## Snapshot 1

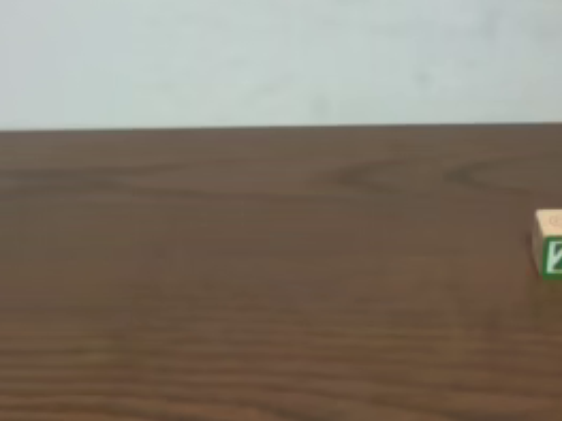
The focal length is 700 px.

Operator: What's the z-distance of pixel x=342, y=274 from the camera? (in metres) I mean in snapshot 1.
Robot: Close to 0.418 m.
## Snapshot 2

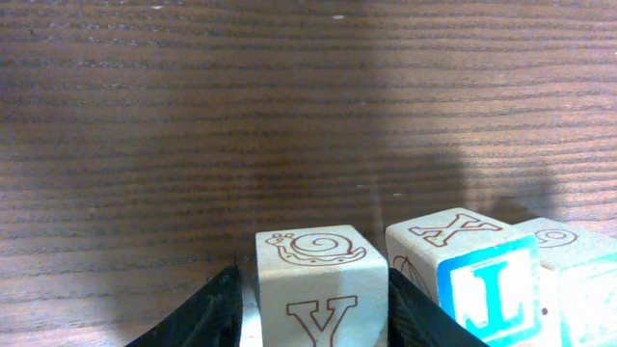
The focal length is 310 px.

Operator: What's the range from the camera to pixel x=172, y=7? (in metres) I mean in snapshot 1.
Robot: Depth: 0.586 m.
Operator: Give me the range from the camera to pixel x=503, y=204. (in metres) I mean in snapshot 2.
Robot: 0.112 m from the camera.
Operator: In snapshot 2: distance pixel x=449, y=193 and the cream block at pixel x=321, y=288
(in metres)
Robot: Around 0.060 m.
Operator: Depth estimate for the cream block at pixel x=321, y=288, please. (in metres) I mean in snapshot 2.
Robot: Estimated at 0.074 m.
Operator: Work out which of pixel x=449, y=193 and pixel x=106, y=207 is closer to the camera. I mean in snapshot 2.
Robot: Pixel x=106, y=207 is the nearer one.
